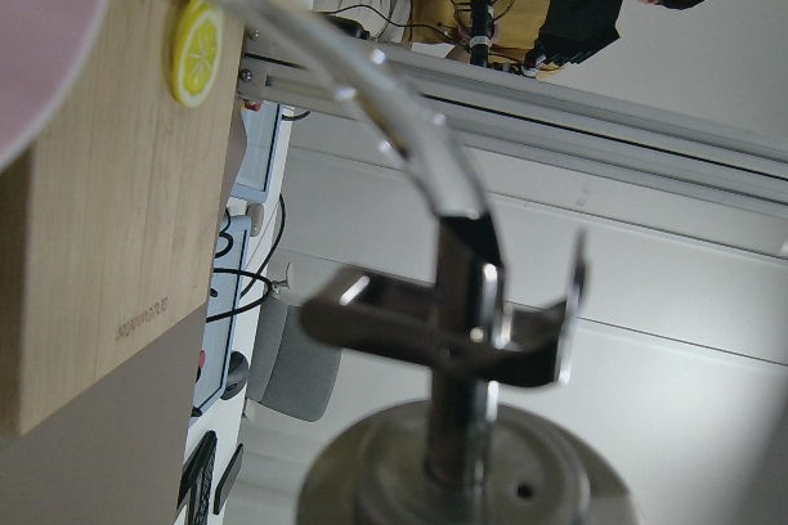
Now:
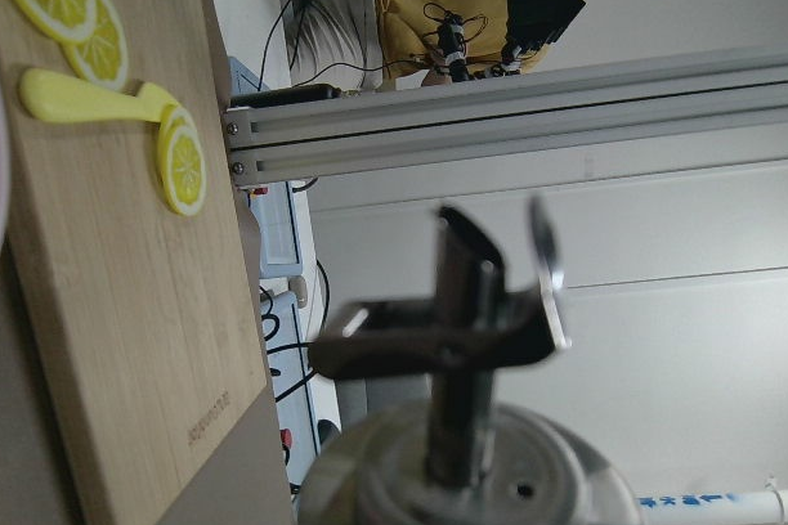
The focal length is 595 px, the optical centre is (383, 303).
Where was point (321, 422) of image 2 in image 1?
[234, 353]
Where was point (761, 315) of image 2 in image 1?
[663, 381]
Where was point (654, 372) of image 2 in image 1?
[554, 402]
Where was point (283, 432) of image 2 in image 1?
[201, 354]
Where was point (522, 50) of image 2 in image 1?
[545, 60]
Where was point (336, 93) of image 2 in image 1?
[365, 35]
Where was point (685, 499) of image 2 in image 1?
hidden
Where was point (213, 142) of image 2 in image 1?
[232, 39]
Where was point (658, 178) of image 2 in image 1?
[619, 227]
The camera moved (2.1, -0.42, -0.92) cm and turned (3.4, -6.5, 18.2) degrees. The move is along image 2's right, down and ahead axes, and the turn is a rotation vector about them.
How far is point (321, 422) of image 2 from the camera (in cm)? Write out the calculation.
In image 1: (234, 353)
Lens distortion: small
With the camera's turn undone = (234, 353) rotated by (-3.4, 6.5, -18.2) degrees = (330, 420)
Parallax in x = 330 - 321 = 9 px, too small to triangulate
Depth ≈ 114.4 cm
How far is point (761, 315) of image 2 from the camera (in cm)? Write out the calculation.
In image 1: (663, 381)
Lens distortion: small
With the camera's turn undone = (663, 381) rotated by (-3.4, 6.5, -18.2) degrees = (768, 314)
Parallax in x = 768 - 761 = 7 px, too small to triangulate
Depth ≈ 234.3 cm
